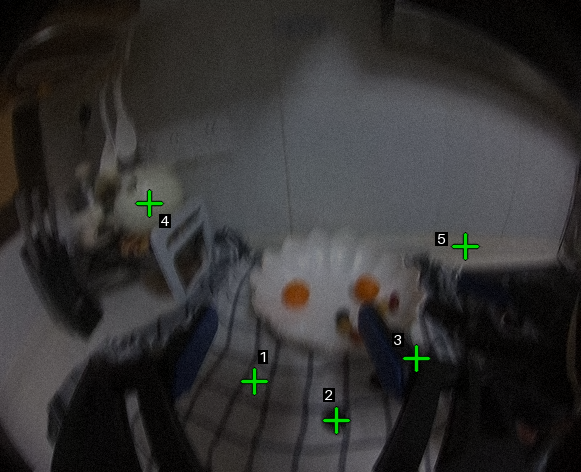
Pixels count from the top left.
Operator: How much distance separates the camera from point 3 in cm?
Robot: 6.8 cm
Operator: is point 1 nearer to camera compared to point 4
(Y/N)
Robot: Y
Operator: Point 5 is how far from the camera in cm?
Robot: 42.7 cm
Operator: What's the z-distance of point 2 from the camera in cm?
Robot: 19.3 cm
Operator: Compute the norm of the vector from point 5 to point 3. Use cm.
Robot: 53.5 cm
